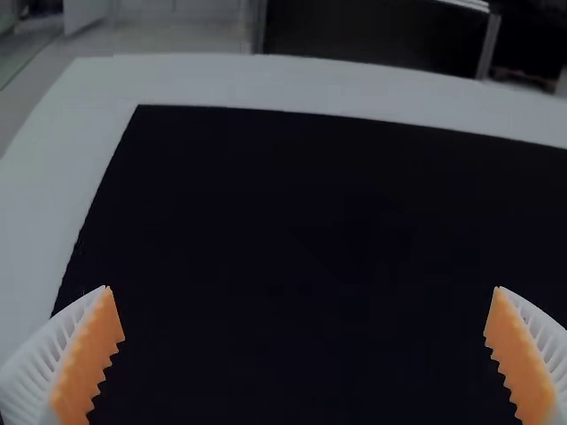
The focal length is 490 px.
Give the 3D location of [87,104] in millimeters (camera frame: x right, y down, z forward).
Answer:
(-379, -199, 733)

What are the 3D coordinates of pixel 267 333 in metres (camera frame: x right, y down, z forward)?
(-0.039, 0.105, 0.448)

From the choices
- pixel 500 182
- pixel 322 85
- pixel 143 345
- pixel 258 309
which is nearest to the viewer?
pixel 143 345

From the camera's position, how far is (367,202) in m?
0.609

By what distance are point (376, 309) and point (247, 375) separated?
0.493 ft

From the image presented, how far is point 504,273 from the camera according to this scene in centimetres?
54.5

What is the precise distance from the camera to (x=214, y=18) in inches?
122.80

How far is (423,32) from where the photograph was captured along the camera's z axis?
1448 mm

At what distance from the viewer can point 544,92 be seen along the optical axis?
121.21 inches

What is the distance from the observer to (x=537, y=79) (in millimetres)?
3009

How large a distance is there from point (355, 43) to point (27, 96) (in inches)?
74.46

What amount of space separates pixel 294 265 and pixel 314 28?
3.756ft

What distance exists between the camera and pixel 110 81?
2.641 feet

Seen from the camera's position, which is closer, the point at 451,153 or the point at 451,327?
the point at 451,327

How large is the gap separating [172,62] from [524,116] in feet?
2.383

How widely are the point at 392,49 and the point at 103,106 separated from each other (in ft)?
3.458

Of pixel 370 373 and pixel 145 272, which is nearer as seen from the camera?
pixel 370 373

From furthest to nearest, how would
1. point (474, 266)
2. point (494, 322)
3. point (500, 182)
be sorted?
point (500, 182) → point (474, 266) → point (494, 322)

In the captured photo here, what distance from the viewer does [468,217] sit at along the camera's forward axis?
615 millimetres

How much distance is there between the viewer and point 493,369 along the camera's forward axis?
439 mm

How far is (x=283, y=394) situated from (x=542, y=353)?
0.340m

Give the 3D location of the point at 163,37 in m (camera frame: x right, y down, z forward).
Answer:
(-0.963, -1.214, 2.889)

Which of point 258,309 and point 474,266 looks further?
point 474,266
